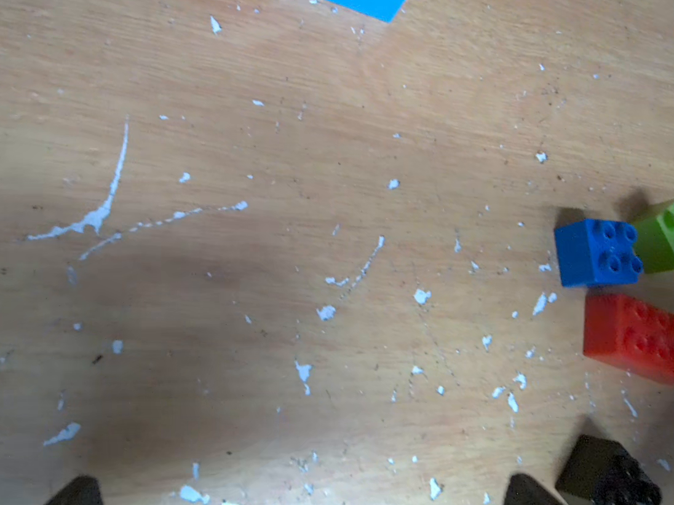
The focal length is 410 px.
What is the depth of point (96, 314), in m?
0.152
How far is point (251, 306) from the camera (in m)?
0.171
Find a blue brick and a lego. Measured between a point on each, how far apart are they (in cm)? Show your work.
Blue brick: at (596, 260), depth ≈ 21.3 cm
Lego: at (633, 335), depth ≈ 20.8 cm
Offset across the image ≈ 3.8 cm
Depth offset = 21.3 - 20.8 = 0.5 cm
Total distance = √(offset across the image² + depth offset²) = √(3.8² + 0.5²) = 3.8 cm
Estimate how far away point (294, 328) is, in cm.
17.5
